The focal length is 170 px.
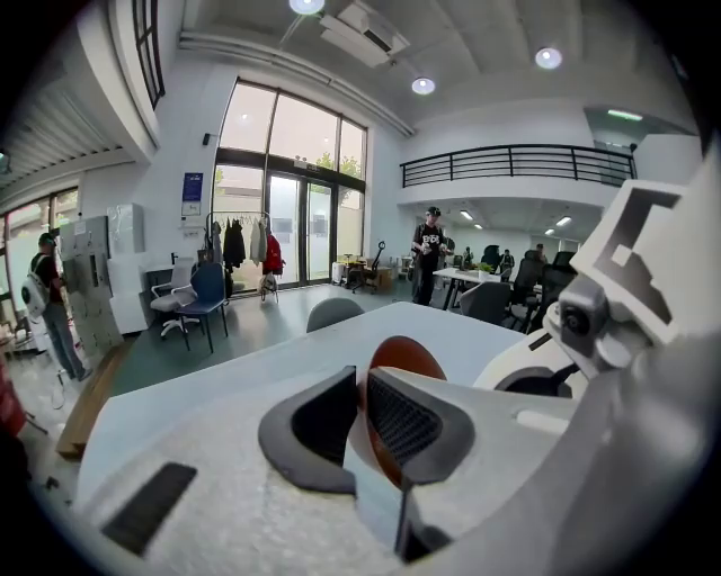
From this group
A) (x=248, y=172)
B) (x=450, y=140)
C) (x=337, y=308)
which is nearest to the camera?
(x=337, y=308)

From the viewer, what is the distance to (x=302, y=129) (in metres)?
2.923

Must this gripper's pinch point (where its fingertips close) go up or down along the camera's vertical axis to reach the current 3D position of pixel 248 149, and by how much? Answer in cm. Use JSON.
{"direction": "up", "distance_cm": 257.3}

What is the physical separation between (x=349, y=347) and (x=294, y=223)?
139.30 inches

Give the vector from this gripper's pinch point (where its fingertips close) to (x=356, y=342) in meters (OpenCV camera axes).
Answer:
(-0.022, 0.130, 0.392)

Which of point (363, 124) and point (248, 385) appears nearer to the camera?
point (248, 385)

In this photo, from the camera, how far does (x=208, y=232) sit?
2.099 meters

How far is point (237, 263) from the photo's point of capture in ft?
7.881

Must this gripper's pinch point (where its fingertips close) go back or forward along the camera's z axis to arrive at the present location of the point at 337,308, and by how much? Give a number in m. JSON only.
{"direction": "forward", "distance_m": 0.556}

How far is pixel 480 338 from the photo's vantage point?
52.3 cm

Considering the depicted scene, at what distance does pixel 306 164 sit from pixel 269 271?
2.494 metres

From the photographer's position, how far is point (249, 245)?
269.1cm

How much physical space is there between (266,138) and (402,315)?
4.057 m

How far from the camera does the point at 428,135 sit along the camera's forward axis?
382.3 cm

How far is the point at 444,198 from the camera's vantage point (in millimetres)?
3993

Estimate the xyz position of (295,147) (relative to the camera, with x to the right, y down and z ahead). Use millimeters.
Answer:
(-1403, -2906, 2959)

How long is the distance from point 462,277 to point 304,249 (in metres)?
3.123

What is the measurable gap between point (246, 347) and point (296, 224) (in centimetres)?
271.7

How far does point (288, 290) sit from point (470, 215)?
5141mm

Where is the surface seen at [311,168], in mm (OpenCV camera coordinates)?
(-1106, -2566, 3304)

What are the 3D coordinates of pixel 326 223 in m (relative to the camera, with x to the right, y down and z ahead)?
(-0.826, -1.410, 3.862)

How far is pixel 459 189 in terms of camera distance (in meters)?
3.685

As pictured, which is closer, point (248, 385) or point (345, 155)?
point (248, 385)

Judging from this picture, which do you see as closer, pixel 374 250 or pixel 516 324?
pixel 516 324

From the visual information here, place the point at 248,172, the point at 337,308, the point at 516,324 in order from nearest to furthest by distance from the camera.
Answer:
the point at 337,308 < the point at 516,324 < the point at 248,172

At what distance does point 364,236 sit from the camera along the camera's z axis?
14.570 ft

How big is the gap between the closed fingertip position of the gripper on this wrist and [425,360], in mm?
71
